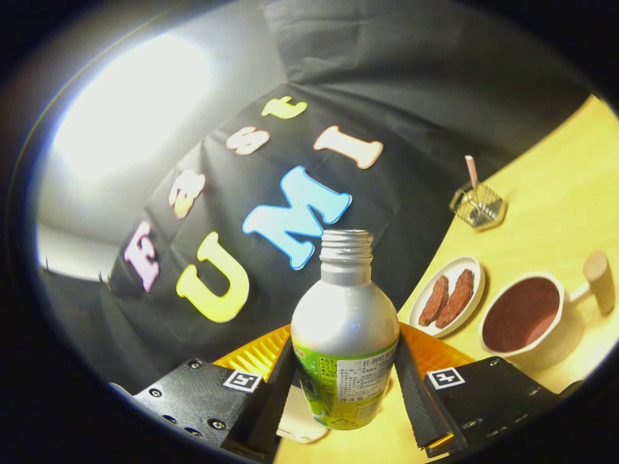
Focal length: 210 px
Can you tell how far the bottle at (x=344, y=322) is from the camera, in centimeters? ~9.2 cm
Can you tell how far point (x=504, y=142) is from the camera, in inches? ~17.8 in
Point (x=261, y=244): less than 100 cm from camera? yes
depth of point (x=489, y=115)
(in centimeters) ~43.0 cm
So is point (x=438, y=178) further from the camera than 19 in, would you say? yes
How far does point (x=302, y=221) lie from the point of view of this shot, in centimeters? ~71.8 cm
